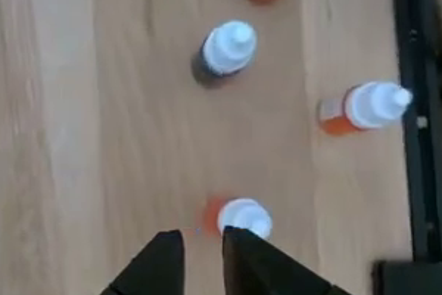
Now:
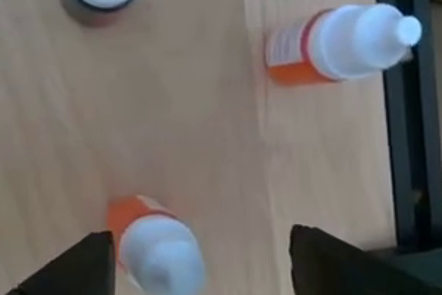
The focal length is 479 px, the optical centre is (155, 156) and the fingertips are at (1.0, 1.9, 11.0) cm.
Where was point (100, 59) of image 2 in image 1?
[216, 110]
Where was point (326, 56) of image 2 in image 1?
[355, 113]
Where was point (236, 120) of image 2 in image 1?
[297, 155]
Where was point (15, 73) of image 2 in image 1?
[161, 114]
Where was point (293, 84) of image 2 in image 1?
[338, 134]
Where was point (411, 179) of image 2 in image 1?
[425, 213]
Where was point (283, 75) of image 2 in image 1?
[330, 127]
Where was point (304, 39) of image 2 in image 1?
[343, 103]
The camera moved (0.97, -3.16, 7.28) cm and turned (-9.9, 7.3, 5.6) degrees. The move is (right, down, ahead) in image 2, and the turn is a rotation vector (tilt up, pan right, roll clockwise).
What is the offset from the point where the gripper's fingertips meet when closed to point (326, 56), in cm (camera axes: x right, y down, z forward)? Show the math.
Match in image 1: (355, 113)
Lens distortion: small
Without the rotation = (355, 113) rotated by (9.9, -7.3, -5.6) degrees = (283, 15)
Parallax in x = 283 - 326 = -43 px
Pixels from centre = 283 - 155 = 128 px
Depth = (focal length * move right - pixels from centre * move ahead) / parallax = (479 * 0.97 - 128 * 7.28) / (-43) = (464.63 - 931.84) / (-43) = -467.21 / (-43) = 10.9 cm
Right of the camera = (x - centre x) * depth / focal length = (326 - 155) * 10.9 / 479 = 3.9 cm
Down from the camera = (y - centre y) * depth / focal length = (56 - 156) * 10.9 / 479 = -2.3 cm
Offset = (right, down, depth) - fingertips = (3.9, -2.3, 10.9) - (1.0, 1.9, 11.0) = (2.9, -4.2, -0.1) cm
If I closed now, would that point be between the fingertips? no
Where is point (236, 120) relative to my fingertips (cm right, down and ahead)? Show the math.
Match in image 1: (297, 155)
Lens distortion: small
Without the rotation = (297, 155) rotated by (9.9, -7.3, -5.6) degrees = (230, 62)
Parallax in y = 62 - 120 = -58 px
Pixels from centre = 62 - 156 = -94 px
Depth = (focal length * move down - pixels from centre * move ahead) / parallax = (479 * (-3.16) - (-94) * 7.28) / (-58) = (-1513.64 - (-684.32)) / (-58) = -829.32 / (-58) = 14.3 cm
Right of the camera = (x - centre x) * depth / focal length = (236 - 155) * 14.3 / 479 = 2.4 cm
Down from the camera = (y - centre y) * depth / focal length = (120 - 156) * 14.3 / 479 = -1.1 cm
Offset = (right, down, depth) - fingertips = (2.4, -1.1, 14.3) - (1.0, 1.9, 11.0) = (1.4, -3.0, 3.3) cm
If I closed now, would that point be between the fingertips? no
